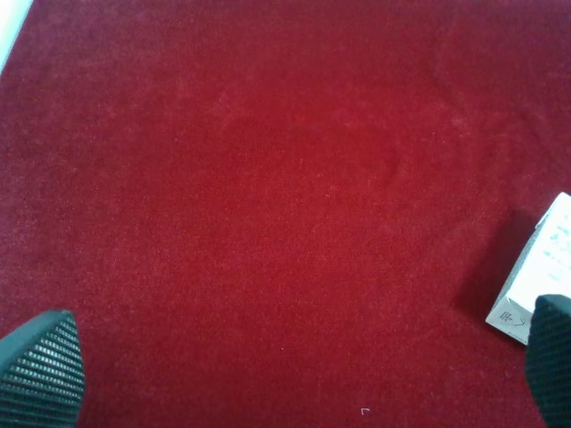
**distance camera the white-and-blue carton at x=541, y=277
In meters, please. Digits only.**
0.366

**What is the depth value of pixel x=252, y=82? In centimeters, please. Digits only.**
52.0

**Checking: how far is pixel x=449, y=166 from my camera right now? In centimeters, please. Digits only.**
47.0

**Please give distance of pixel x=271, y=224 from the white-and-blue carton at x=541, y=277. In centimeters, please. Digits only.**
19.6

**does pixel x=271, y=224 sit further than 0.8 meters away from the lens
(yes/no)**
no

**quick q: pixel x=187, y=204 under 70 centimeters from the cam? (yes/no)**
yes

